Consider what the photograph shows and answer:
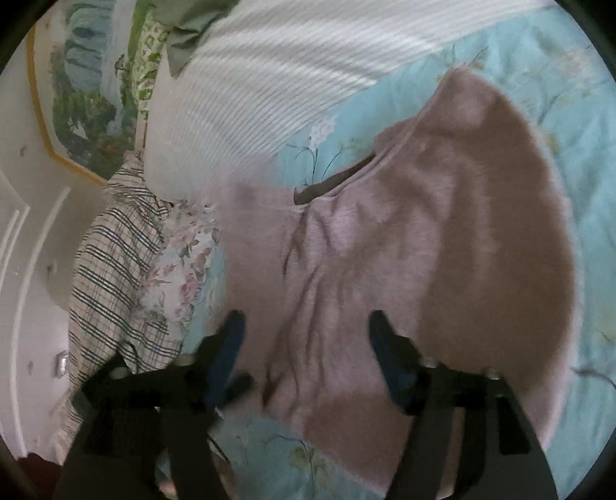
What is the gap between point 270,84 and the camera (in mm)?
310

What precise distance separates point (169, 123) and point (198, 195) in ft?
0.93

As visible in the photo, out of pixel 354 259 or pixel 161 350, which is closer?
pixel 354 259

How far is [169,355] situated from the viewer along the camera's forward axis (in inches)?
23.91

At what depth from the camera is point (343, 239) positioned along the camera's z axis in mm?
214

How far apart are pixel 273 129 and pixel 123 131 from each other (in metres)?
0.84

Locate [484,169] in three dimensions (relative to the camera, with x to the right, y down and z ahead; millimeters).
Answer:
(111, -52, 109)

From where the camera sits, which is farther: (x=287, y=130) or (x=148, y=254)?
(x=148, y=254)

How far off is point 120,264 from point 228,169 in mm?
503

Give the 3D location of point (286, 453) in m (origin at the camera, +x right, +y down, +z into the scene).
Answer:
(-0.021, 0.202, 0.172)

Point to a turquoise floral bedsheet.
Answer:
(558, 77)

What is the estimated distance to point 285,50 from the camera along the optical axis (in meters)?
0.25

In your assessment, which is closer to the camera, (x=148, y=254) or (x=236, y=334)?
(x=236, y=334)

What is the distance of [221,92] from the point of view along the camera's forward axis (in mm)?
331

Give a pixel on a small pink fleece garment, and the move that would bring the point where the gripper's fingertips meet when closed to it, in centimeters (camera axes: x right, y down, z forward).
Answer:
[404, 246], offset (6.8, -4.1, 2.8)

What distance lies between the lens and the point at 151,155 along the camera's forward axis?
54.2 centimetres

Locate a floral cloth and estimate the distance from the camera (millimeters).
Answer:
(180,262), 668 millimeters

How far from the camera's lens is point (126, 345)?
55.0cm

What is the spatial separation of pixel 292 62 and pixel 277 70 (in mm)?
29

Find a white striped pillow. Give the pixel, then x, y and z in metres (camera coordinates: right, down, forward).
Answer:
(261, 89), at (-0.075, -0.273, 0.321)

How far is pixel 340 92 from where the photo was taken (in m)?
0.30

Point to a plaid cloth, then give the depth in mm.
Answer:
(112,262), 583 mm
